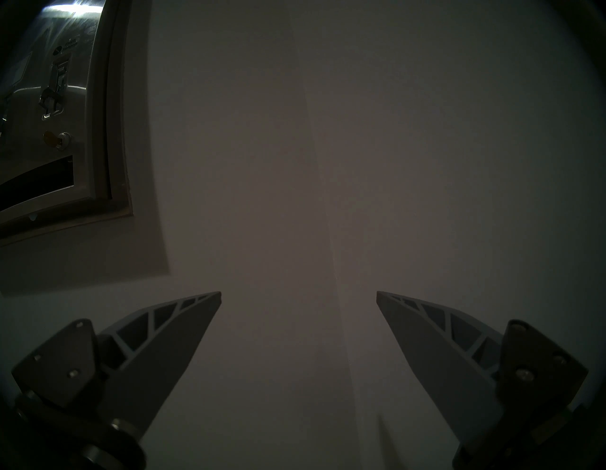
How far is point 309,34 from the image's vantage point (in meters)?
0.301

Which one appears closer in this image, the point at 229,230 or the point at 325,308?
the point at 229,230

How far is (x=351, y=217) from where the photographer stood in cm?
29.3

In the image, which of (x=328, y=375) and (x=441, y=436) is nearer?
(x=441, y=436)

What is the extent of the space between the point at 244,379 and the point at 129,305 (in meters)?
0.183

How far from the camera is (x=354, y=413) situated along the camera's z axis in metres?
0.334

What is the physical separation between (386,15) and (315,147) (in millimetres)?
200

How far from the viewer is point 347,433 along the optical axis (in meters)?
0.331

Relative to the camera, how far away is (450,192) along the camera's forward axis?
0.239m

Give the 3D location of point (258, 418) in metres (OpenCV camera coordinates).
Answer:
(-0.059, 0.271, 0.304)

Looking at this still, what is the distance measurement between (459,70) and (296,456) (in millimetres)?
580

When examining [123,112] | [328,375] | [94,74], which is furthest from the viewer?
[328,375]

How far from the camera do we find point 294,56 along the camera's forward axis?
308 mm

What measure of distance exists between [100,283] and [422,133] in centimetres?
44.2

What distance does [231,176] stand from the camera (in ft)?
0.968

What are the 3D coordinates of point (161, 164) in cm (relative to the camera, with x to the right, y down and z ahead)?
(-17.5, -8.7, 27.7)

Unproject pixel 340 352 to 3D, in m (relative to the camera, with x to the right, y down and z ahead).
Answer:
(0.061, 0.176, 0.328)

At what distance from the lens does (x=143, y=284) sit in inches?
10.81

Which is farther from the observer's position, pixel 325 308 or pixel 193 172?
pixel 325 308

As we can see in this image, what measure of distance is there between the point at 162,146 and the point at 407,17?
35.1 centimetres

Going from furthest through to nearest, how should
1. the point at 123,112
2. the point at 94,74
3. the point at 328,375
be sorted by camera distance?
the point at 328,375, the point at 123,112, the point at 94,74

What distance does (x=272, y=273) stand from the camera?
1.011 ft

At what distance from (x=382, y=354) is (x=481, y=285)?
0.139 metres
